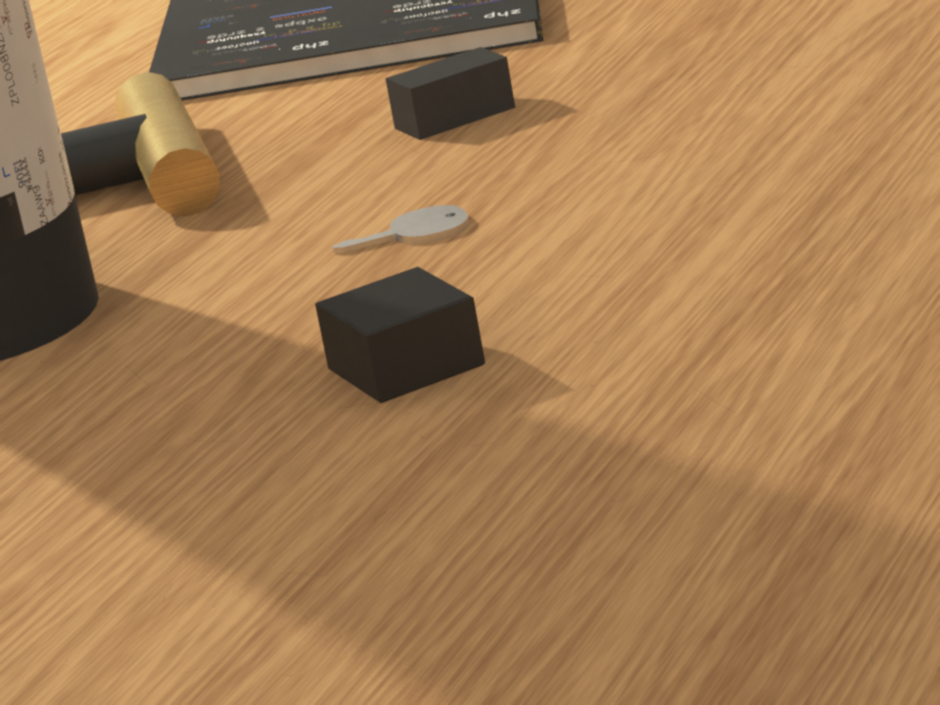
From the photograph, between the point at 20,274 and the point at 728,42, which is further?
the point at 728,42

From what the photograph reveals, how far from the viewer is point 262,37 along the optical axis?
1233 mm

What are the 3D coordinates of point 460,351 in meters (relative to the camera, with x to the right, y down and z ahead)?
(-0.003, 0.000, 0.885)

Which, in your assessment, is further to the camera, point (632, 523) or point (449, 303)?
point (449, 303)

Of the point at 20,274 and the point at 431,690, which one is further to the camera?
the point at 20,274

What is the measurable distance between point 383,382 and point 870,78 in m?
0.297

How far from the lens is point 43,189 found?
0.961m

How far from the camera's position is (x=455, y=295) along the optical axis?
2.902ft

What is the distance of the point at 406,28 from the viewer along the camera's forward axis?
1209mm

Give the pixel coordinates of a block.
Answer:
(400, 334)

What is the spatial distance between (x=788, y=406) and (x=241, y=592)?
0.563ft

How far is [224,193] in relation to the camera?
1.084 meters

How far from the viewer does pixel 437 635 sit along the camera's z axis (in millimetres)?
736

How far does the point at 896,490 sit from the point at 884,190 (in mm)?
226

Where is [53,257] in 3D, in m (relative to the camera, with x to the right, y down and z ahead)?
(-0.143, -0.033, 0.968)

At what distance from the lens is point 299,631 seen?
0.751 metres

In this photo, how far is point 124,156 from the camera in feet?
3.603

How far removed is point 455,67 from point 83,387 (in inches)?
9.87
